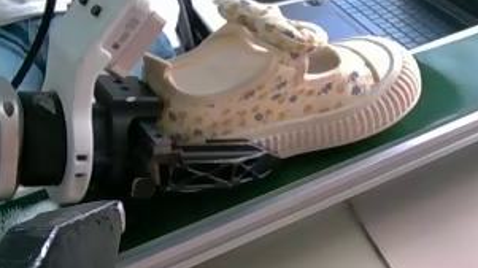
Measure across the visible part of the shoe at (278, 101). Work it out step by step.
True span ≈ 7.1 cm
Edges: (271, 153), (290, 21)
Apparent span = √((290 - 271)² + (153 - 21)²) = 133 px
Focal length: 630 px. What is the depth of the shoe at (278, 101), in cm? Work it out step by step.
Depth = focal length × true span / apparent span = 630 × 7.1 / 133 = 33.6 cm
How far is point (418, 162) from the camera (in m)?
0.38
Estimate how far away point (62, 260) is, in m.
0.08
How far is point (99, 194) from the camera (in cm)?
33.3
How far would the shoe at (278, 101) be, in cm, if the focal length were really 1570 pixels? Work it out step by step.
Depth = focal length × true span / apparent span = 1570 × 7.1 / 133 = 83.8 cm
